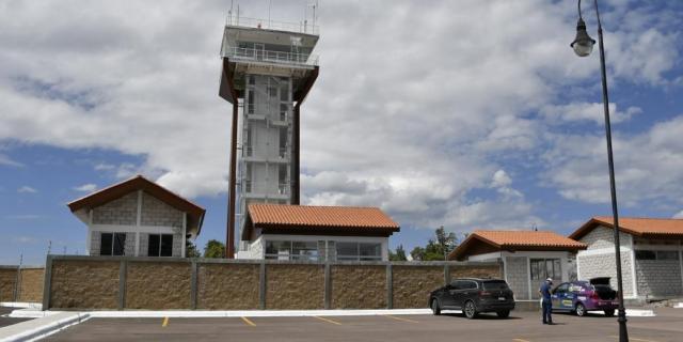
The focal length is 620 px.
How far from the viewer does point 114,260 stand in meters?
26.8

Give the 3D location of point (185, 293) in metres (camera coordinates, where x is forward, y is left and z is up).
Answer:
(27.45, 6.94, -5.42)

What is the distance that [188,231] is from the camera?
114ft

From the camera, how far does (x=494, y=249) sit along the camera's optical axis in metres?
34.8

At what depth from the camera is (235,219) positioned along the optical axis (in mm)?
53406

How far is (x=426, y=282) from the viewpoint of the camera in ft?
100

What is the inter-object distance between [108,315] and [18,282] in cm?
1658

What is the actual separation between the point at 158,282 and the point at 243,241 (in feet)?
45.4

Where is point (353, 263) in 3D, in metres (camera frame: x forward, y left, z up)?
(29.70, -0.59, -4.43)

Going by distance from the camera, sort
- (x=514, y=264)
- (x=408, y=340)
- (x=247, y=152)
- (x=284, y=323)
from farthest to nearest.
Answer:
(x=247, y=152), (x=514, y=264), (x=284, y=323), (x=408, y=340)

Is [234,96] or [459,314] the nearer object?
[459,314]

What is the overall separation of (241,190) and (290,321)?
1174 inches

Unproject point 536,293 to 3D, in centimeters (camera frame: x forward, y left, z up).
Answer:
(3434, -1081, -678)

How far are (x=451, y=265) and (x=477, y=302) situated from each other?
20.9ft

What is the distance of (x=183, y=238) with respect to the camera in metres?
30.2

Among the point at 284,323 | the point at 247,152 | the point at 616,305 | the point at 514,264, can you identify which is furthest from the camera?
the point at 247,152

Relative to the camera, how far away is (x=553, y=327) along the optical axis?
831 inches

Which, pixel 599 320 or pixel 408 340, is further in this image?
pixel 599 320

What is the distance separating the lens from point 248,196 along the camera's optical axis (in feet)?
170

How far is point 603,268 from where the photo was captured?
135 feet

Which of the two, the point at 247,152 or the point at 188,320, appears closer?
the point at 188,320

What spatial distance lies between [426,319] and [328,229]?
9197 mm

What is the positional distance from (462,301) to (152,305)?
1332 centimetres
